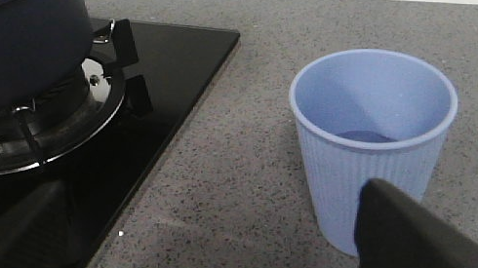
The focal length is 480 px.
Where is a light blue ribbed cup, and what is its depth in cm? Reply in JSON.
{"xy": [376, 110], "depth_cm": 30.0}
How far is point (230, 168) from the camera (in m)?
0.367
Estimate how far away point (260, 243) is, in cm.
31.1
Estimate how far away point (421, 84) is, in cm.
27.1
